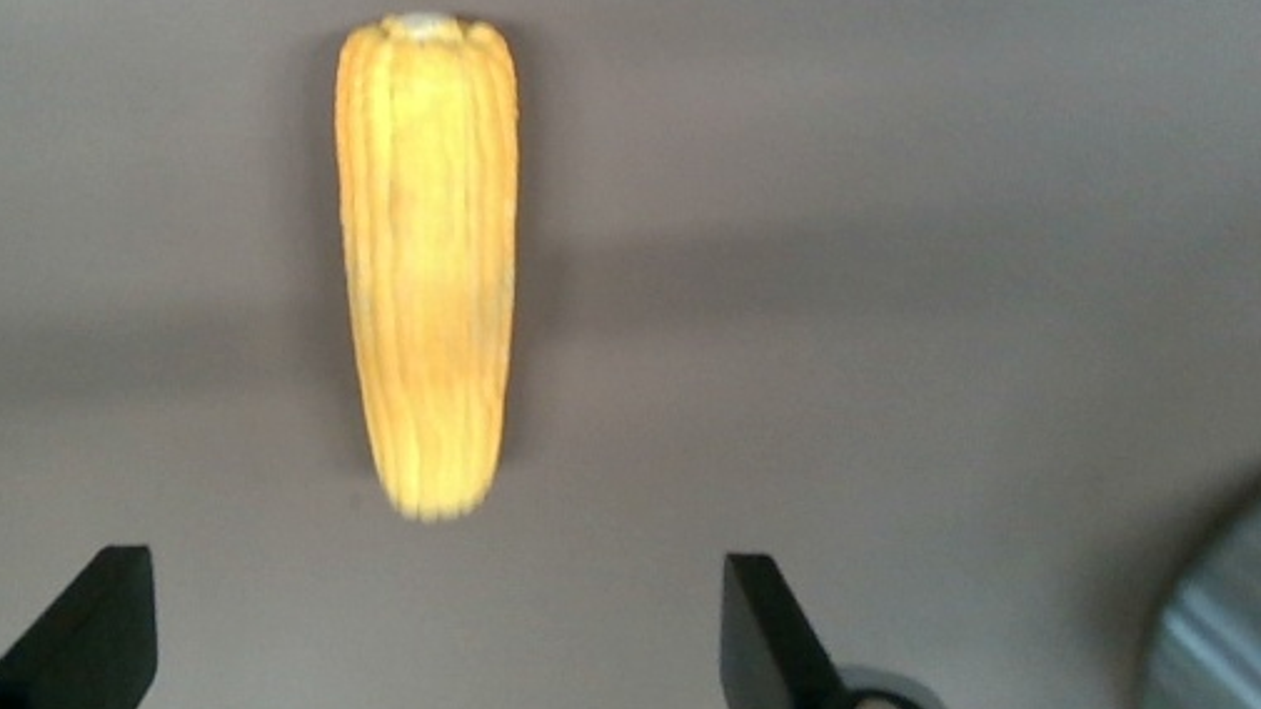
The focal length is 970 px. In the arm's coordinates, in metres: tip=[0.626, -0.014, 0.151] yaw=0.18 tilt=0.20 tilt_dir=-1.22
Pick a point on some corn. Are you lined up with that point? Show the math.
Corn: pixel (430, 156)
Going straight down, the gripper lands at: (453, 310)
Gap right in the image ≈ -0.005 m
Gap up in the image ≈ 0.046 m
Image right, in the arm's axes = (cos(yaw), sin(yaw)) = (cos(0.18), sin(0.18)) = (0.984, 0.179)
Image up, in the arm's axes = (-sin(yaw), cos(yaw)) = (-0.179, 0.984)
Move = gap right · image right + gap up · image up = -0.005 · (0.984, 0.179) + 0.046 · (-0.179, 0.984) = (-0.013, 0.044) m
Target = tip + move = (0.626, -0.014) + (-0.013, 0.044) = (0.613, 0.030) m
Length of the move = √((-0.013)² + 0.044²) = 0.046 m
Lined up (within 0.02 m)? 0.046 ≥ 0.02, so no
